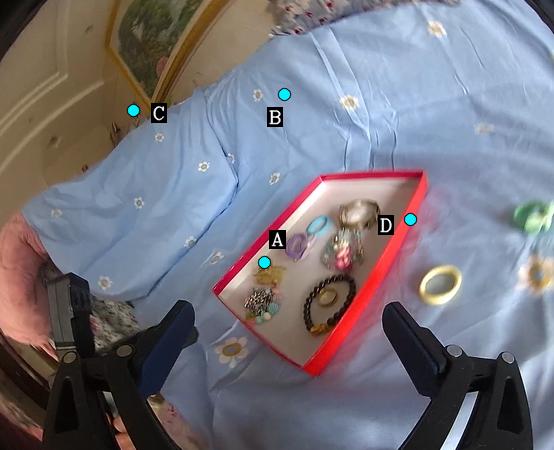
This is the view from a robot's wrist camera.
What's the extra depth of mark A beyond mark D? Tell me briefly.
by 0.069 meters

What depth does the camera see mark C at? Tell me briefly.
Estimated at 1.648 meters.

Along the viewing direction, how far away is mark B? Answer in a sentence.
It's 0.594 meters away.

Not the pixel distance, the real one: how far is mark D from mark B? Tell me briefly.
Approximately 0.545 meters.

